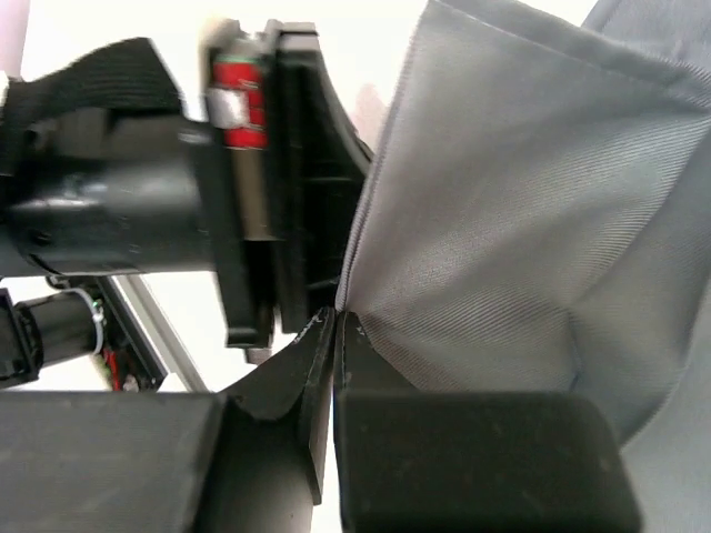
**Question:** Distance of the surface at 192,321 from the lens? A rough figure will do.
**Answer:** 0.33 m

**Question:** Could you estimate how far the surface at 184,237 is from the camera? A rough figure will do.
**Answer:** 0.14 m

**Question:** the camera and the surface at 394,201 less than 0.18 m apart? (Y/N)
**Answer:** Y

